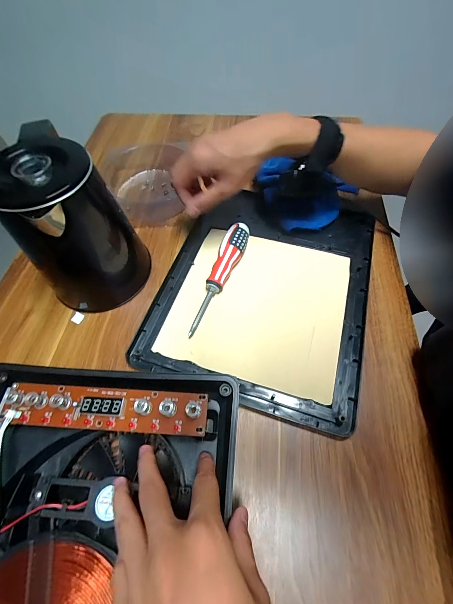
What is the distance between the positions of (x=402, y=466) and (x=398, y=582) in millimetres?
93

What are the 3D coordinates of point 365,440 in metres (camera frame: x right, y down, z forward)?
(0.150, 0.150, 0.302)

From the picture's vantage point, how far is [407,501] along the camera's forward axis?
0.903 ft

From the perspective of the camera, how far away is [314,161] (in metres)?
0.359

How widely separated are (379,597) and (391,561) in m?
0.029

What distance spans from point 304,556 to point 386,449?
13.1cm

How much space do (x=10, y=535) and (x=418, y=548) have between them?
0.363m

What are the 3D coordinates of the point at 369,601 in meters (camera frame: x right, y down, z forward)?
(0.123, 0.258, 0.242)

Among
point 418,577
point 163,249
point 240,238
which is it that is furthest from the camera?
point 163,249

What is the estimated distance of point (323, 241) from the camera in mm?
439

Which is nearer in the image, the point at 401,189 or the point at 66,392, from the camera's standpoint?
the point at 66,392

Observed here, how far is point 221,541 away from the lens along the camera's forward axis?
16.9 cm

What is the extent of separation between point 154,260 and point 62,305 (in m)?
0.147

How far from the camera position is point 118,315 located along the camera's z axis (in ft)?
1.290

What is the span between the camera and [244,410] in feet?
1.061

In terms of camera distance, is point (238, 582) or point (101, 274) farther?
point (101, 274)

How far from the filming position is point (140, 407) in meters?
0.269

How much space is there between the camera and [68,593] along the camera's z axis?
0.213 metres

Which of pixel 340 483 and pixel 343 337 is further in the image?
pixel 343 337

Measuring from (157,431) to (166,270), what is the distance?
23.5cm

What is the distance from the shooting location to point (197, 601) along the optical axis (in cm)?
14.2

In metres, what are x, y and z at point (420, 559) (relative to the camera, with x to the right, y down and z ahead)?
(0.177, 0.234, 0.254)

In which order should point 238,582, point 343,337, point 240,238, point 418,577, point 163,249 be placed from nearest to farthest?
point 238,582 < point 418,577 < point 343,337 < point 240,238 < point 163,249
